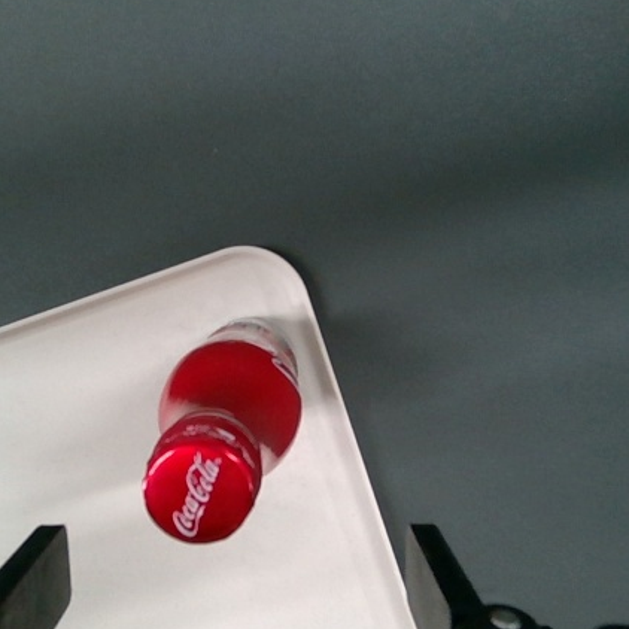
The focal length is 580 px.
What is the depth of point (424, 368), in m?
0.32
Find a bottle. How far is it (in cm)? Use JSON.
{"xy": [212, 453], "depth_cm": 13.5}
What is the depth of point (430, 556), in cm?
11.9
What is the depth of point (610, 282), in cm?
30.9
